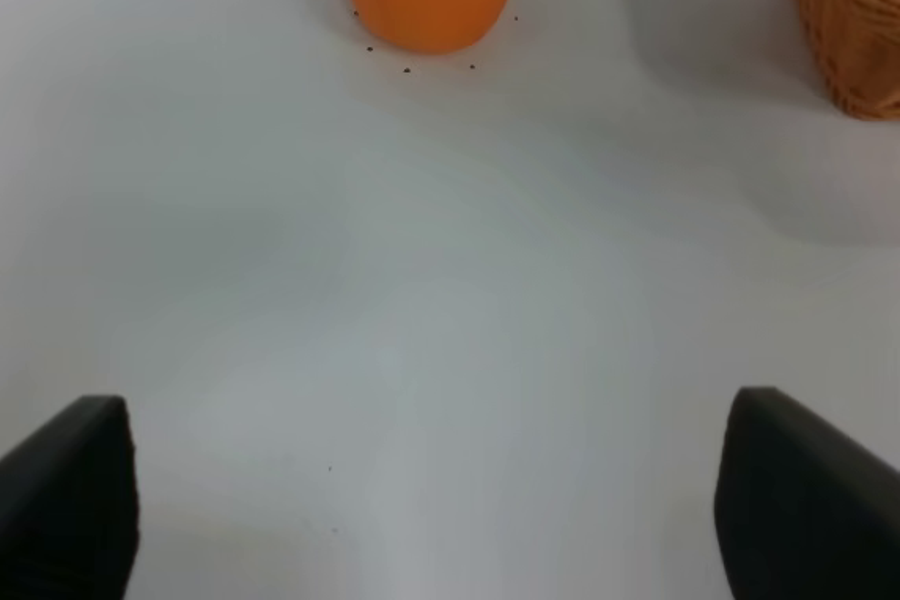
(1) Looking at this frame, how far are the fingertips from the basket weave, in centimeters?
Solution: 37.0 cm.
